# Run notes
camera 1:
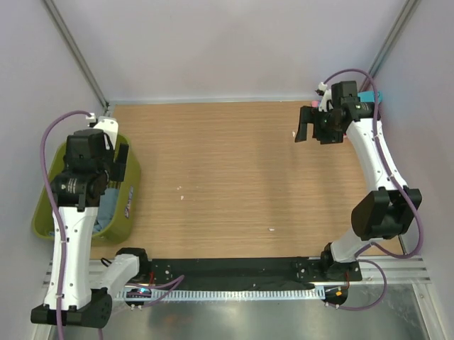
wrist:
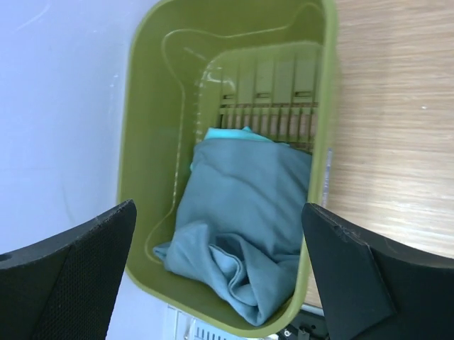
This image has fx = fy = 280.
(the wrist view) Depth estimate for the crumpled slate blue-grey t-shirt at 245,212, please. about 37.9 cm
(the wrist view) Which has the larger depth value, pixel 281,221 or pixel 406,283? pixel 281,221
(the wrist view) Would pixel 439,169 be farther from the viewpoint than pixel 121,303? no
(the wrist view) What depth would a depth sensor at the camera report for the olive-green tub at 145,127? about 40.0 cm
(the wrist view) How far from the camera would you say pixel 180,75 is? about 44.3 cm
